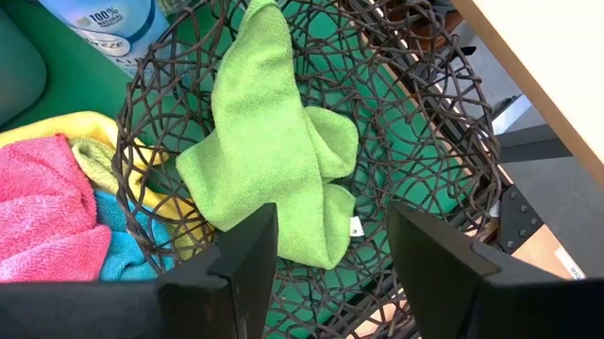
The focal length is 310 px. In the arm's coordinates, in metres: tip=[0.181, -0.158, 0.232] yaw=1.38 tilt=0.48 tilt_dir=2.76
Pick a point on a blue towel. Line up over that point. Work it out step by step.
Blue towel: pixel (126, 266)
Going straight down, the gripper lands at: (297, 210)
Gap right in the picture ≈ -0.148 m
Gap up in the picture ≈ -0.051 m
Picture right, in the arm's axes = (cos(yaw), sin(yaw)) = (cos(1.38), sin(1.38)) = (0.190, 0.982)
Picture up, in the arm's axes = (-sin(yaw), cos(yaw)) = (-0.982, 0.190)
Move = gap right × picture right + gap up × picture up = -0.148 × (0.190, 0.982) + (-0.051) × (-0.982, 0.190) = (0.022, -0.155) m
Target = tip + move = (0.181, -0.158) + (0.022, -0.155) = (0.203, -0.313) m
Length of the move = √(0.022² + (-0.155)²) = 0.157 m
Lined up to begin with (within 0.02 m)? 0.157 ≥ 0.02, so no
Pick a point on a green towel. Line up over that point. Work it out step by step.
Green towel: pixel (277, 150)
Going straight down, the gripper lands at: (297, 210)
Gap right in the picture ≈ -0.017 m
Gap up in the picture ≈ 0.050 m
Picture right, in the arm's axes = (cos(yaw), sin(yaw)) = (cos(1.38), sin(1.38)) = (0.190, 0.982)
Picture up, in the arm's axes = (-sin(yaw), cos(yaw)) = (-0.982, 0.190)
Move = gap right × picture right + gap up × picture up = -0.017 × (0.190, 0.982) + 0.050 × (-0.982, 0.190) = (-0.052, -0.007) m
Target = tip + move = (0.181, -0.158) + (-0.052, -0.007) = (0.129, -0.165) m
Length of the move = √((-0.052)² + (-0.007)²) = 0.052 m
Lined up to begin with (within 0.02 m)? 0.052 ≥ 0.02, so no
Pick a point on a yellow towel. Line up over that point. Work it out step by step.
Yellow towel: pixel (82, 125)
Going straight down, the gripper lands at: (297, 210)
Gap right in the picture ≈ -0.207 m
Gap up in the picture ≈ 0.080 m
Picture right, in the arm's axes = (cos(yaw), sin(yaw)) = (cos(1.38), sin(1.38)) = (0.190, 0.982)
Picture up, in the arm's axes = (-sin(yaw), cos(yaw)) = (-0.982, 0.190)
Move = gap right × picture right + gap up × picture up = -0.207 × (0.190, 0.982) + 0.080 × (-0.982, 0.190) = (-0.118, -0.188) m
Target = tip + move = (0.181, -0.158) + (-0.118, -0.188) = (0.063, -0.346) m
Length of the move = √((-0.118)² + (-0.188)²) = 0.222 m
Lined up to begin with (within 0.02 m)? 0.222 ≥ 0.02, so no
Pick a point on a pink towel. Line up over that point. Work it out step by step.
Pink towel: pixel (53, 239)
Going straight down, the gripper lands at: (297, 210)
Gap right in the picture ≈ -0.193 m
Gap up in the picture ≈ -0.024 m
Picture right, in the arm's axes = (cos(yaw), sin(yaw)) = (cos(1.38), sin(1.38)) = (0.190, 0.982)
Picture up, in the arm's axes = (-sin(yaw), cos(yaw)) = (-0.982, 0.190)
Move = gap right × picture right + gap up × picture up = -0.193 × (0.190, 0.982) + (-0.024) × (-0.982, 0.190) = (-0.013, -0.194) m
Target = tip + move = (0.181, -0.158) + (-0.013, -0.194) = (0.168, -0.352) m
Length of the move = √((-0.013)² + (-0.194)²) = 0.194 m
Lined up to begin with (within 0.02 m)? 0.194 ≥ 0.02, so no
